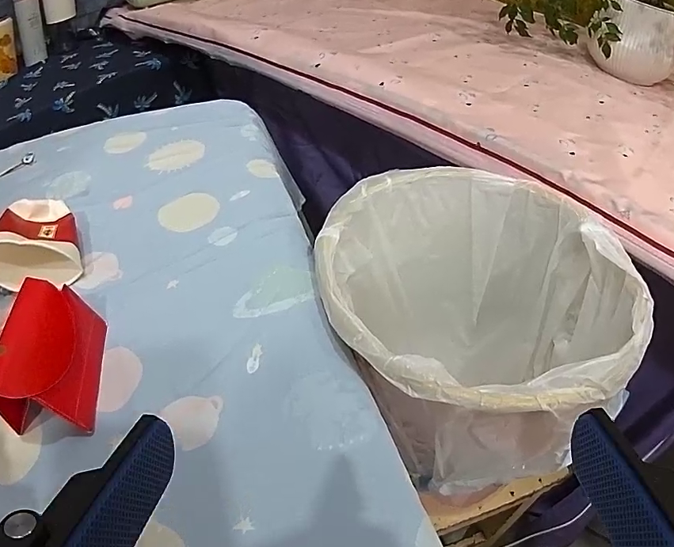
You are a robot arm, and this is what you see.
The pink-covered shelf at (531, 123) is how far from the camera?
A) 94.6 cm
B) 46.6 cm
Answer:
B
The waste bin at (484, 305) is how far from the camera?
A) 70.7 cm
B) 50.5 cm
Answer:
B
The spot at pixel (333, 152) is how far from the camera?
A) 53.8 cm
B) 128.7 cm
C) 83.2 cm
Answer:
C
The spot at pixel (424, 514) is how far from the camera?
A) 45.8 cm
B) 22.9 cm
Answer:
B
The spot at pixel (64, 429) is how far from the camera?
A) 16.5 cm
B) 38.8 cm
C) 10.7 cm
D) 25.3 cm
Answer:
D
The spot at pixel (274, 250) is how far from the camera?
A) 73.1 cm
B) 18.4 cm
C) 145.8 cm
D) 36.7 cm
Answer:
D
